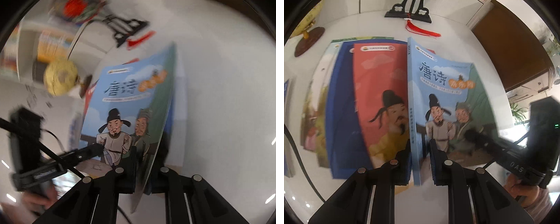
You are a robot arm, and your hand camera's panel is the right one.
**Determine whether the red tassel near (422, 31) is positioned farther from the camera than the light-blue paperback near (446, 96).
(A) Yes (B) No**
(A)

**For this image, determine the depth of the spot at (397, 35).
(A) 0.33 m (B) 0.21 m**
(B)

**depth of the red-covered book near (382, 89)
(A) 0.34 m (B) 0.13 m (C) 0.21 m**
(B)

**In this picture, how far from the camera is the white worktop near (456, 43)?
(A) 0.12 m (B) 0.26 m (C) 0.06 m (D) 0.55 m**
(B)

